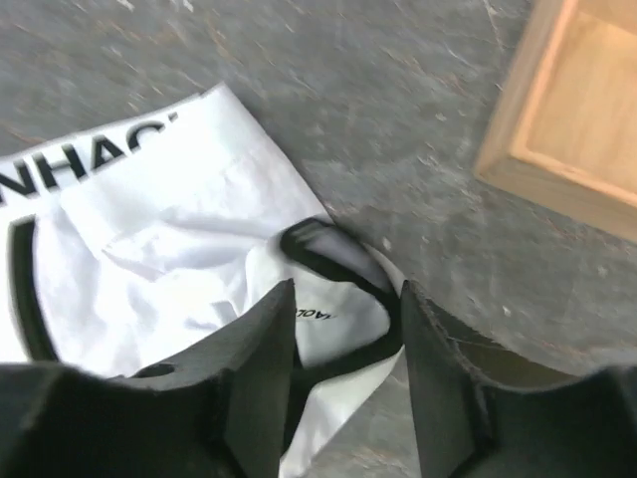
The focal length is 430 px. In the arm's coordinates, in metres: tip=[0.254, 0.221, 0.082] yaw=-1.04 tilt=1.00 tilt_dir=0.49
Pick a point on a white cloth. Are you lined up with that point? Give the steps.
White cloth: pixel (157, 259)
Spot straight below the gripper: (342, 288)
Gap right in the image ≈ -0.082 m
Gap up in the image ≈ 0.012 m
Image right, in the arm's axes = (cos(yaw), sin(yaw)) = (cos(-1.04), sin(-1.04)) = (0.506, -0.862)
Image up, in the arm's axes = (-sin(yaw), cos(yaw)) = (0.862, 0.506)
Move = gap right × image right + gap up × image up = -0.082 × (0.506, -0.862) + 0.012 × (0.862, 0.506) = (-0.031, 0.077) m
Goal = tip + move = (0.254, 0.221) + (-0.031, 0.077) = (0.223, 0.298) m
Distance to move = √((-0.031)² + 0.077²) = 0.083 m
Lined up (within 0.02 m)? 0.083 ≥ 0.02, so no
